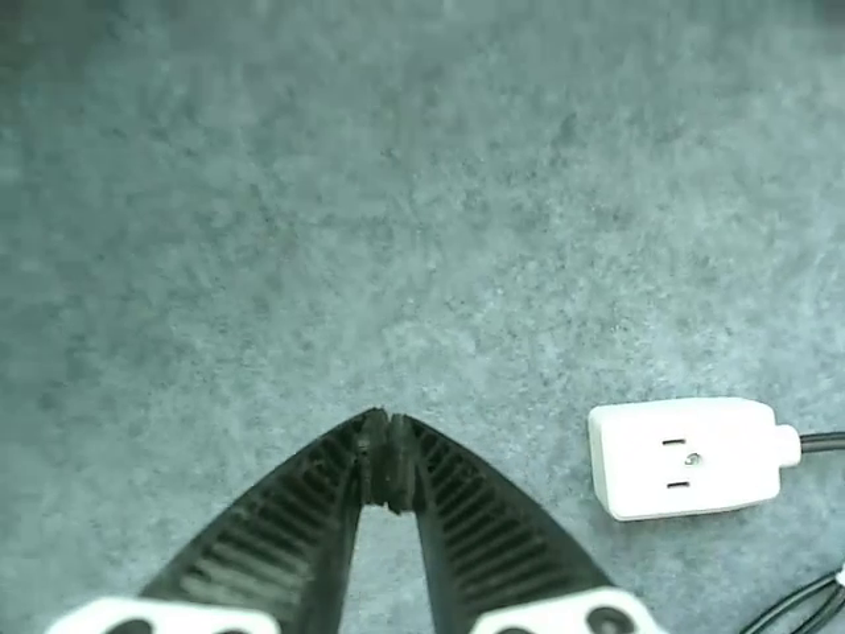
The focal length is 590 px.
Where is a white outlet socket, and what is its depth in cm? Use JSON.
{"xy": [683, 457], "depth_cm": 16.7}
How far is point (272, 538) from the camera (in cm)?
9.1
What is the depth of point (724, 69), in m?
0.184
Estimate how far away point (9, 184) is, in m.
0.195
